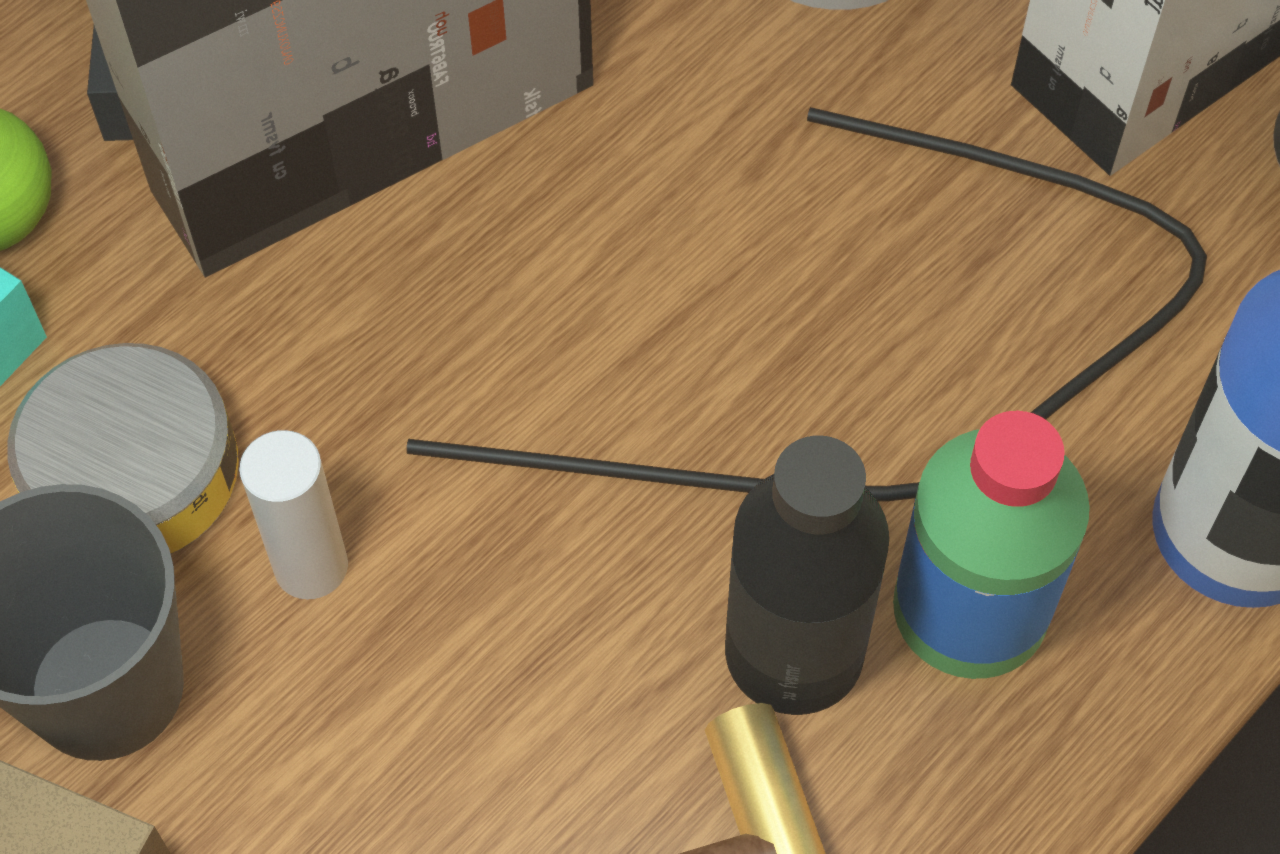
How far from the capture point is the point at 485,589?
861 mm

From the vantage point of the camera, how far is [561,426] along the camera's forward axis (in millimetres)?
896

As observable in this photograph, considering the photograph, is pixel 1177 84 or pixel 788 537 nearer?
pixel 788 537

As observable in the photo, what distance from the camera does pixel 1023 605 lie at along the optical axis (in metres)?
0.786

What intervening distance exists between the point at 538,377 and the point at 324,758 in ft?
0.595

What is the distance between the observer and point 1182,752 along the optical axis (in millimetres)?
828

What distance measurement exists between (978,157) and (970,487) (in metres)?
0.242

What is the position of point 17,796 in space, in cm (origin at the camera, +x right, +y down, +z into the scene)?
(-21.8, 12.9, 77.5)

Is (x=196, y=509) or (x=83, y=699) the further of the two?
(x=196, y=509)

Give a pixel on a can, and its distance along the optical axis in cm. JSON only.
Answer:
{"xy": [130, 435], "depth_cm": 85.5}

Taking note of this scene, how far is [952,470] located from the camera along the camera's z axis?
2.522 ft

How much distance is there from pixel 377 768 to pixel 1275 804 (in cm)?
96.0

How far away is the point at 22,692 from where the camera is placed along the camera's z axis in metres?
0.823

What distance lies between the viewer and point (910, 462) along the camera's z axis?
34.95 inches

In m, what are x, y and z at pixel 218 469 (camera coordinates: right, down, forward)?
(-0.162, 0.016, 0.853)

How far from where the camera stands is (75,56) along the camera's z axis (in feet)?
3.242

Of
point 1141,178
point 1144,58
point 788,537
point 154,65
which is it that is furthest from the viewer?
point 1141,178

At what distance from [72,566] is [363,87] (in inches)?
8.79
